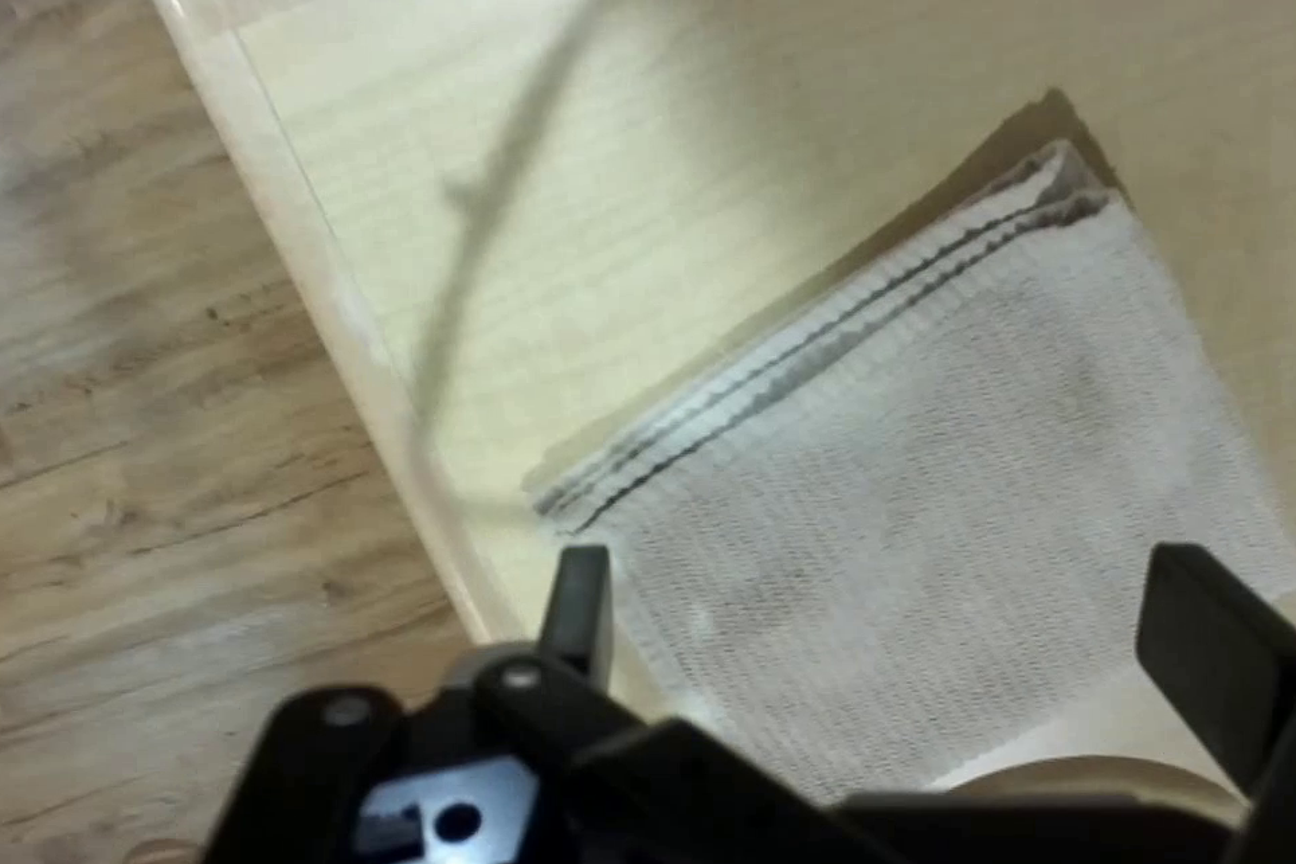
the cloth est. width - 8.4 inches
